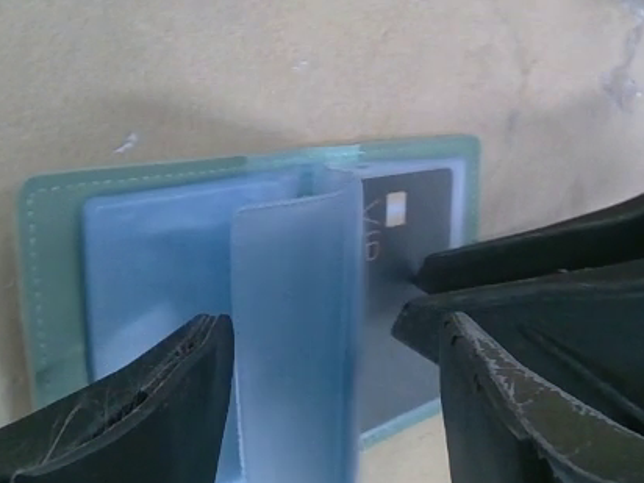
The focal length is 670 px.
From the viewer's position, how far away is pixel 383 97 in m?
0.211

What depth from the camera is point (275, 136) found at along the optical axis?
0.190 meters

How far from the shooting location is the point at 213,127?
0.583ft

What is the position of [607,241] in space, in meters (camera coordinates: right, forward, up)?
(0.087, 0.198, 0.000)

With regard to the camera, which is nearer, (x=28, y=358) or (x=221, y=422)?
(x=221, y=422)

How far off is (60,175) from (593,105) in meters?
0.227

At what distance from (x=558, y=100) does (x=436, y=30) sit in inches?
3.14

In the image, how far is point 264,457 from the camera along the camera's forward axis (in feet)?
0.618

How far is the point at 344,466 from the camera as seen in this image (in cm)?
20.4

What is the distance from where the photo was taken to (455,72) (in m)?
0.229

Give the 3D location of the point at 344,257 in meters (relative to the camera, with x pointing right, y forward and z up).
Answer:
(0.007, 0.183, -0.004)

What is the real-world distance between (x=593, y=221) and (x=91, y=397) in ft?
0.516

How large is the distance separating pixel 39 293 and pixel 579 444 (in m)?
0.126

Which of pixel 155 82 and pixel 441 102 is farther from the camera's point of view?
pixel 441 102

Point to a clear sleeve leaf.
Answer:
(291,364)

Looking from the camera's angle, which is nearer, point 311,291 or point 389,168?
point 311,291

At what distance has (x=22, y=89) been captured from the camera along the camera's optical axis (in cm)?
14.8

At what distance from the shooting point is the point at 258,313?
0.175m
